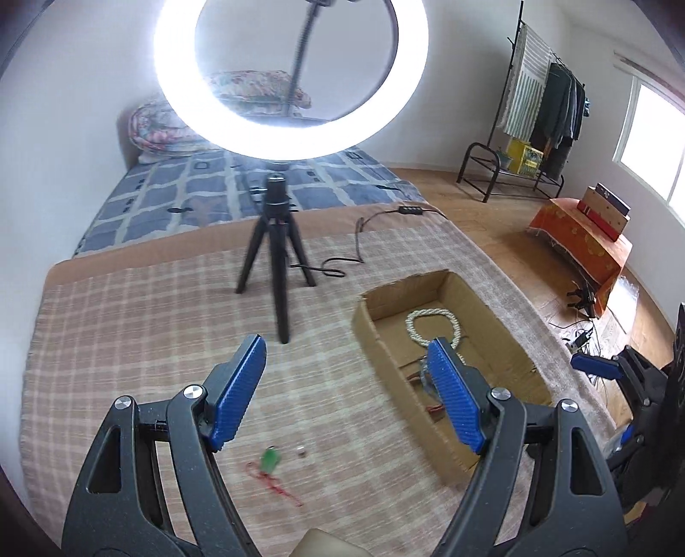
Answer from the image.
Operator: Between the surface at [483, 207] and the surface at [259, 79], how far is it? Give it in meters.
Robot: I'd say 1.56 m.
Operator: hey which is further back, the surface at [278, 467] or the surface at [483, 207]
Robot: That's the surface at [483, 207].
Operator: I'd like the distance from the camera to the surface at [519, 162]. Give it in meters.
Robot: 1.68 m.
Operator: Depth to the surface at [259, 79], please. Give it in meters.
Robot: The camera is 0.78 m from the surface at [259, 79].
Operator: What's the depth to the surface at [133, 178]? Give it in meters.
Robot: It's roughly 0.69 m from the lens.
